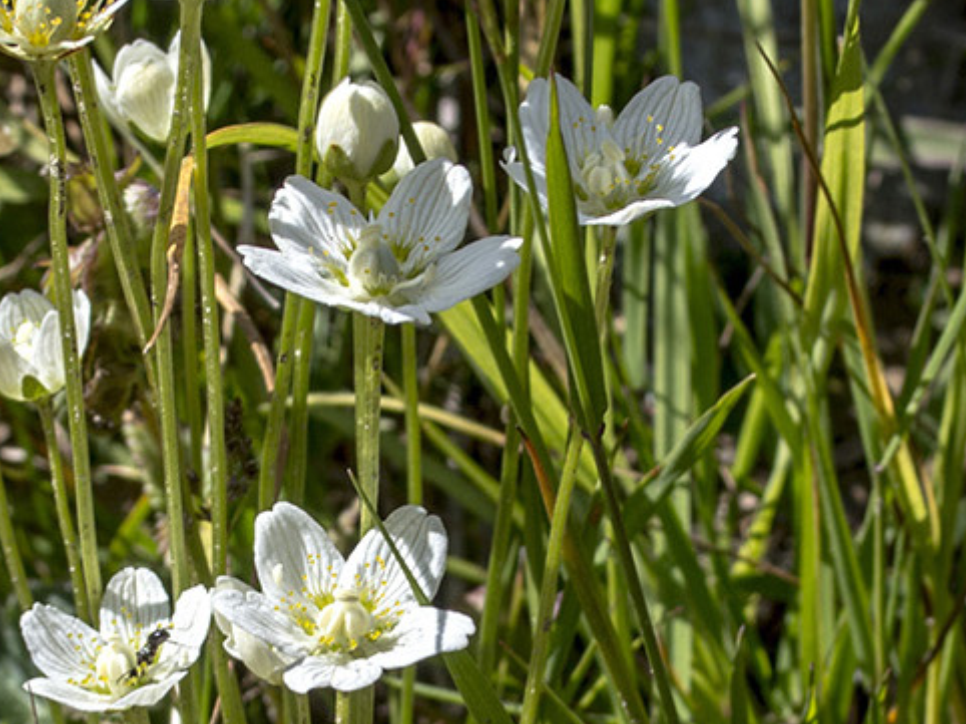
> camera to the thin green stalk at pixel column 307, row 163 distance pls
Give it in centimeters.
The depth of the thin green stalk at pixel column 307, row 163 is 28.0 cm.
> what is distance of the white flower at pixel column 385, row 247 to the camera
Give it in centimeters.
The white flower at pixel column 385, row 247 has a depth from the camera of 26.5 cm.
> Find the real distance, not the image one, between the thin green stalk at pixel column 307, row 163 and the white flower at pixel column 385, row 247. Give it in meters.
In the real scene, the thin green stalk at pixel column 307, row 163 and the white flower at pixel column 385, row 247 are separated by 0.018 m, point to point.
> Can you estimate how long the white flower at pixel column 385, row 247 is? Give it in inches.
Measured along its longest side, the white flower at pixel column 385, row 247 is about 0.9 in.
